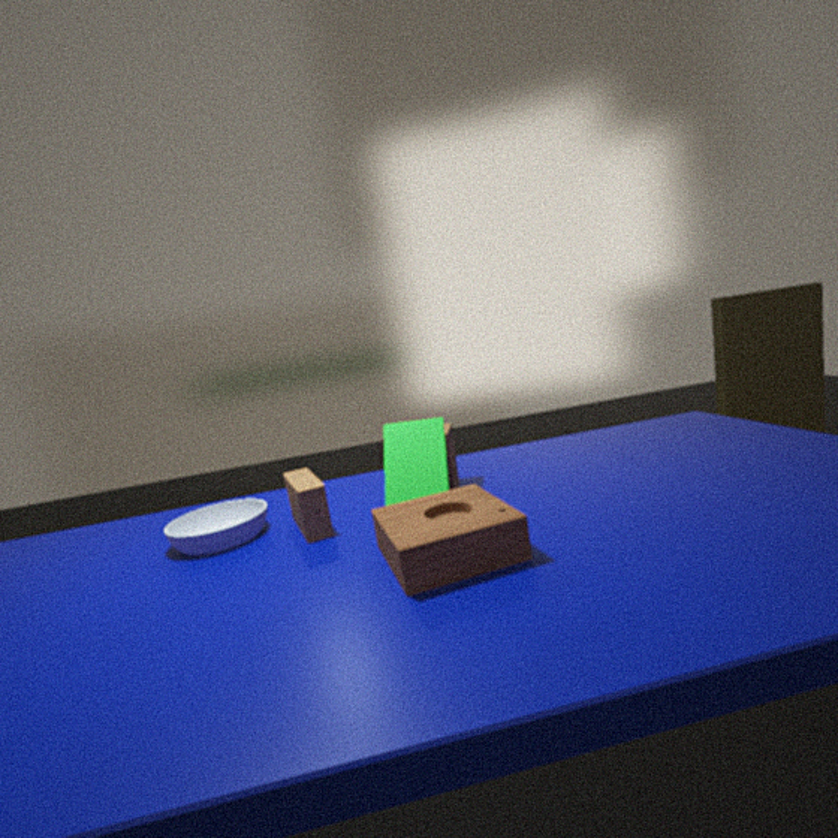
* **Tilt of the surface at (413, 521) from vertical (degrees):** 90
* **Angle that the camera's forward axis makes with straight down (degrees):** 81
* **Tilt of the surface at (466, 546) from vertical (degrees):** 0
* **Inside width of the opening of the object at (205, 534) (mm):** 104
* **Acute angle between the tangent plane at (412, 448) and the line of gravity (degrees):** 33
